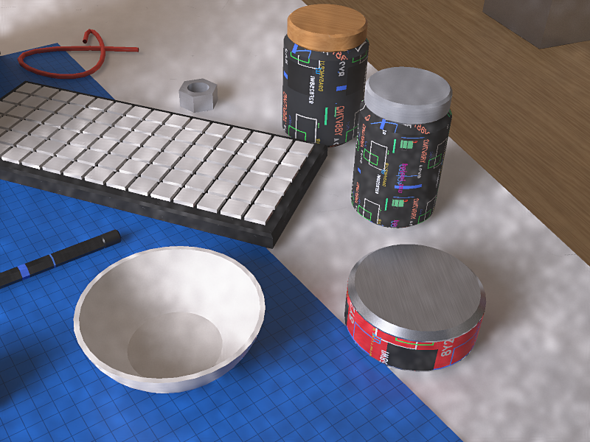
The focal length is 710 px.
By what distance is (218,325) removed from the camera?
44.4 cm

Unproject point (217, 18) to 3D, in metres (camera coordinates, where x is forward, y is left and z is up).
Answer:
(0.831, 0.090, 0.237)

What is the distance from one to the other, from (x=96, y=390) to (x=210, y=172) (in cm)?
20.5

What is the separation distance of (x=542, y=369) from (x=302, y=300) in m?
0.156

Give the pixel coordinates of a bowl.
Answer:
(169, 318)

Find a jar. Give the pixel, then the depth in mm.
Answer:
[400, 146], 483 mm

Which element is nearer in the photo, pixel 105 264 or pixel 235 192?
pixel 105 264

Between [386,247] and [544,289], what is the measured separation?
4.69 inches

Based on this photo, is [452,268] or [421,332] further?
[452,268]

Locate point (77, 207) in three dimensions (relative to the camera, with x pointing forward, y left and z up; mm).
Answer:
(542, 167, 10)

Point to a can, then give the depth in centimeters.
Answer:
[414,307], 42.0 centimeters

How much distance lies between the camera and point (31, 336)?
17.31 inches

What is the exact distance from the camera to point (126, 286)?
444mm

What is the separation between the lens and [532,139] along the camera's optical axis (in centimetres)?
211.9

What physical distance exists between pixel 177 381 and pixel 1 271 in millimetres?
187

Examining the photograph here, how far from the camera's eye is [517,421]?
402 millimetres

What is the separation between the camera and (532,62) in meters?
2.529

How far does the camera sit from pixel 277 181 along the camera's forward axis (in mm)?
547

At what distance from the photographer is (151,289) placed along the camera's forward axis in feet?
1.484

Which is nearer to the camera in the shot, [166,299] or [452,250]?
[166,299]
